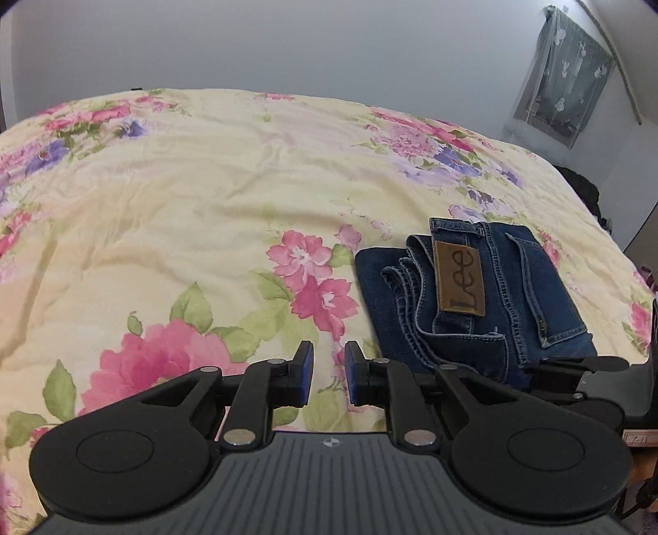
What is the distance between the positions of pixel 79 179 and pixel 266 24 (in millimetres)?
1495

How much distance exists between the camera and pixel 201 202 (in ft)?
1.059

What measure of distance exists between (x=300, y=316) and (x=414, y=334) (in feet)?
0.318

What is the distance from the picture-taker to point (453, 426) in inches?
2.96

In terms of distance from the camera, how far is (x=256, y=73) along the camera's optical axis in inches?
55.04

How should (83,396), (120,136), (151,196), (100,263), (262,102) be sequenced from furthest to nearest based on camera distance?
1. (262,102)
2. (120,136)
3. (151,196)
4. (100,263)
5. (83,396)

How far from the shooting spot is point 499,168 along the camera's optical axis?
0.656 metres

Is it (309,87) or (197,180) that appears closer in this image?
(197,180)

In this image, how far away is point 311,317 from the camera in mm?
255

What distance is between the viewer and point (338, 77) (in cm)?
149.0

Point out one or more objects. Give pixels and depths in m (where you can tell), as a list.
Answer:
- flowered bedspread (173,198): 0.318 m
- grey wall (329,45): 1.345 m
- jeans (514,288)
- brown leather label (459,278)
- curtain (564,78): 1.499 m

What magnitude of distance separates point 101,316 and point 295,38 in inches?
66.55

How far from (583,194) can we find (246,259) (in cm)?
258.5

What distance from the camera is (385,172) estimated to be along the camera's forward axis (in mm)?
461

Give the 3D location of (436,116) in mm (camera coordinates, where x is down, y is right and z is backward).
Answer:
(-1044, 678, -1749)

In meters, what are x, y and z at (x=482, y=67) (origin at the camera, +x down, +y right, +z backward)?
(-1.362, 0.980, -1.503)

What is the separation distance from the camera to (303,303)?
10.39 inches

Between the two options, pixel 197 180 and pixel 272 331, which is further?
pixel 197 180
